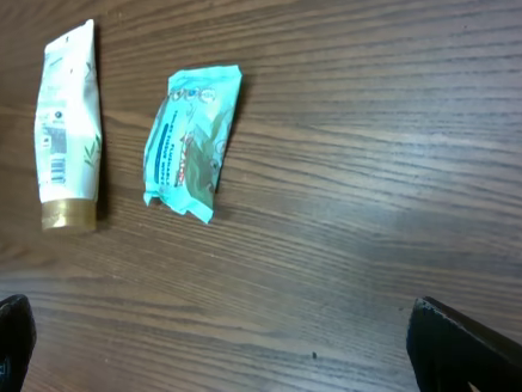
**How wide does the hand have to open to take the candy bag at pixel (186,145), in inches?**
2.5 inches.

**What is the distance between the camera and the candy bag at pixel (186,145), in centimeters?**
29.7 centimeters.

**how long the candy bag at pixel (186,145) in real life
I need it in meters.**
0.120 meters.

